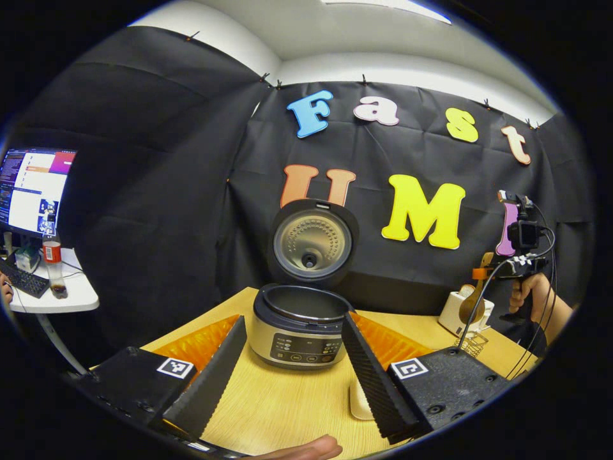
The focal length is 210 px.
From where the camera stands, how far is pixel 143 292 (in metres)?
0.606

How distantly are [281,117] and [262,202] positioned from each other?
55.5 cm

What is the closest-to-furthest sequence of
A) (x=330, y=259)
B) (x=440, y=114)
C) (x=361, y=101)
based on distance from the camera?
(x=330, y=259) < (x=440, y=114) < (x=361, y=101)

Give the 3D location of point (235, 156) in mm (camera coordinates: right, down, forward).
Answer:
(-347, -417, 903)

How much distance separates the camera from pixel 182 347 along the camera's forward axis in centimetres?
8.1

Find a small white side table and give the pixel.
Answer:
(64, 297)

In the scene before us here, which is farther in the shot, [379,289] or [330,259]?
[379,289]

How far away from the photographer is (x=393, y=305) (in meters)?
0.725

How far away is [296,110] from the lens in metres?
0.903

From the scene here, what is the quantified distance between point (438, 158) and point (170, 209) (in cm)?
113.8

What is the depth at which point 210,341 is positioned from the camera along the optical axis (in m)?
0.096

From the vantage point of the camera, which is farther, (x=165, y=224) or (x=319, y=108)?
(x=319, y=108)

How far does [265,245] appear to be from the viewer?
2.742 ft

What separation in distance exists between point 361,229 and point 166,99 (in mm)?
1040

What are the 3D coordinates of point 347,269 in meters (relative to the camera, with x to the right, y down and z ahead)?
(0.106, 0.114, 0.503)

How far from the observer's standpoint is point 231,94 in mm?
787

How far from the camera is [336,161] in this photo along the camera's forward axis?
32.46 inches

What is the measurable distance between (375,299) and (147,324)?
3.302 feet
